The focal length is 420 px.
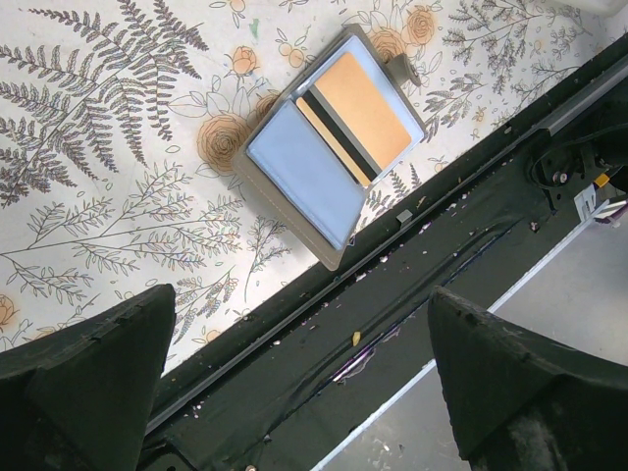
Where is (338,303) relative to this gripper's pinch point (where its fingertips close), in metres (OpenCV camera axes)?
(0.025, 0.036, 0.200)

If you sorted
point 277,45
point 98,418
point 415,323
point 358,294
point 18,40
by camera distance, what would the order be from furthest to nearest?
point 415,323
point 358,294
point 277,45
point 18,40
point 98,418

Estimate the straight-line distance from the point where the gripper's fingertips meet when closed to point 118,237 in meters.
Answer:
0.169

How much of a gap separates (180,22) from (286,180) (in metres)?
0.119

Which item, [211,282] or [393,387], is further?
[393,387]

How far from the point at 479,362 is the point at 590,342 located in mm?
513

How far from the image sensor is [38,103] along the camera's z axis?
0.778ft

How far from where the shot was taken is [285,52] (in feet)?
0.971

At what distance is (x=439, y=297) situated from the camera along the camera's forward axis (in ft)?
0.451

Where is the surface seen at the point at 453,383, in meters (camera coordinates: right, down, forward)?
(0.040, 0.043, 0.122)

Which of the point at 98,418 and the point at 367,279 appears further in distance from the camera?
the point at 367,279

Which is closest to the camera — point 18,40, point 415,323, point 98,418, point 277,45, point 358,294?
point 98,418

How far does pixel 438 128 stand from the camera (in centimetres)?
36.5

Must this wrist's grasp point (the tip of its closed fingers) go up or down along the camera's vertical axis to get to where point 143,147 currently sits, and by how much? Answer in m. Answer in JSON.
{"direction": "up", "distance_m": 0.076}

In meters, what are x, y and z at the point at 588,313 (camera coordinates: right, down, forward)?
(0.325, 0.093, 0.502)

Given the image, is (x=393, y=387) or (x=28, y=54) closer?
(x=28, y=54)

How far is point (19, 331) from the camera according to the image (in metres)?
0.250

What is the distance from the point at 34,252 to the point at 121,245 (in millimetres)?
48

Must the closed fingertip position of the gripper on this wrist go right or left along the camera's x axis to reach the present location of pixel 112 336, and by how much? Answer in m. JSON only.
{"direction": "left", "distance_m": 0.043}

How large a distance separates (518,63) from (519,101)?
3.4cm

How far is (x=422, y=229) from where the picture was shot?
37.5 cm

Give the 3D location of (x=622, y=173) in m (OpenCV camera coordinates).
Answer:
(0.352, -0.071, 0.486)

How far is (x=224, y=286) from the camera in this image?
11.93 inches

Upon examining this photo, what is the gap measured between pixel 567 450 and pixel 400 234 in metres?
0.306

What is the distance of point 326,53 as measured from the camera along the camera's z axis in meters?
0.305

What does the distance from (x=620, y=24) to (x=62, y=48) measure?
0.525 meters

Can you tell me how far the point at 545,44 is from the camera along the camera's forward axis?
0.405m
